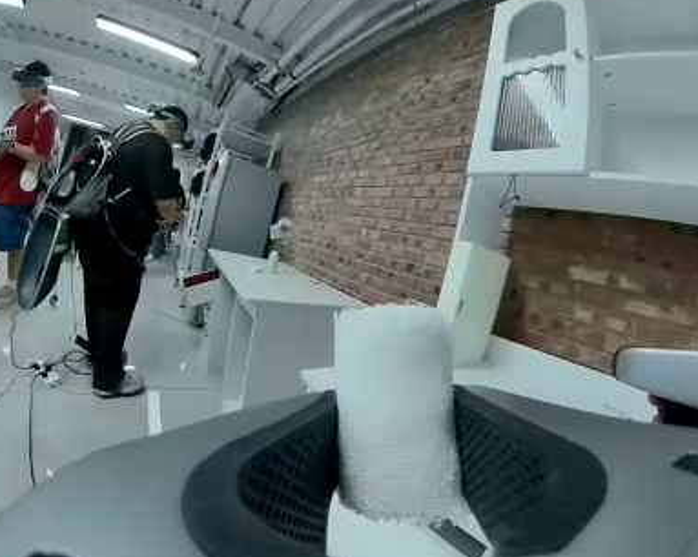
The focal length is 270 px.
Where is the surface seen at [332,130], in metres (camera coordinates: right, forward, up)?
(-0.145, 1.927, 1.123)

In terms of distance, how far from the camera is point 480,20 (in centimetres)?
96.7

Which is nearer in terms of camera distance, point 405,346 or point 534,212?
point 405,346

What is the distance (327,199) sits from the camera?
1.82 metres

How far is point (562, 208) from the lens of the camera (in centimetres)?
65.1

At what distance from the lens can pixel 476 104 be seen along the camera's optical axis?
0.98 metres

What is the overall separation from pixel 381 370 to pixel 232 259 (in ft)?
5.79

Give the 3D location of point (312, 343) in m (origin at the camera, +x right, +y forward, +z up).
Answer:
(-0.155, 1.152, -0.272)

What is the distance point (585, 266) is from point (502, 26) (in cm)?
79.1

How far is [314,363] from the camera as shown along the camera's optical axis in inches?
46.31

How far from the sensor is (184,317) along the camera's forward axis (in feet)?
7.82

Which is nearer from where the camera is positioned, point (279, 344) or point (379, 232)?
point (279, 344)

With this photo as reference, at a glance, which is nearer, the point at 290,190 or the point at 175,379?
the point at 175,379

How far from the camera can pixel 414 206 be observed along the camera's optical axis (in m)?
1.20

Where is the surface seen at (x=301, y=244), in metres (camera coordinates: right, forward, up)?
(-0.347, 1.995, 0.244)

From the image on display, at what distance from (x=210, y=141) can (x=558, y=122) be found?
118.93 inches

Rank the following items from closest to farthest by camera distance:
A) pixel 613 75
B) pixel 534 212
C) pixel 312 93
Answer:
pixel 613 75
pixel 534 212
pixel 312 93

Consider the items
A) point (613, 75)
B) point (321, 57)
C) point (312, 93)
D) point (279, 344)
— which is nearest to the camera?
point (613, 75)

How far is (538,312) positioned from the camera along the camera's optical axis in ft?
2.40

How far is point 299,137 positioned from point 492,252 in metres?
2.29

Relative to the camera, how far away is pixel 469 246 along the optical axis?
1.990ft

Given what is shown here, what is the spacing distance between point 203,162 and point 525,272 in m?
3.07

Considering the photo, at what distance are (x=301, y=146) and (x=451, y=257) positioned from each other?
6.933ft
